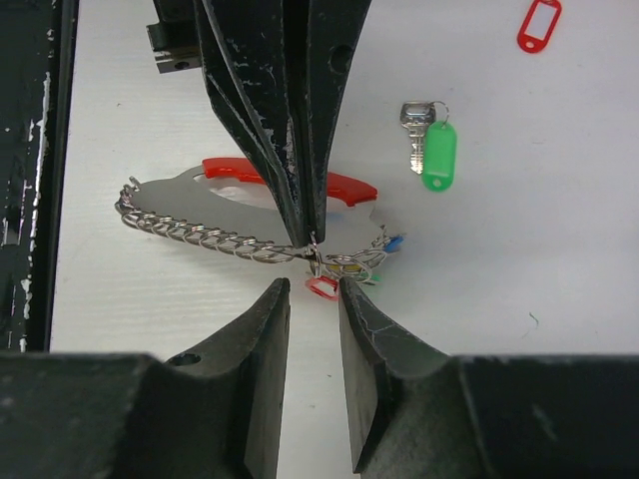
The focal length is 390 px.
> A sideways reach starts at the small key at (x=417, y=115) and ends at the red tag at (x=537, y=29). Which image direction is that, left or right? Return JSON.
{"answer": "right"}
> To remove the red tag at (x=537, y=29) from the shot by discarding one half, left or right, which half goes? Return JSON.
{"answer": "right"}
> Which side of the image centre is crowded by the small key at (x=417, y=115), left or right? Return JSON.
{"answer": "right"}
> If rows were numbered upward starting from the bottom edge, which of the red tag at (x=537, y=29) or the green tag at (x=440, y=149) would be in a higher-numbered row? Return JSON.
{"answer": "the red tag"}
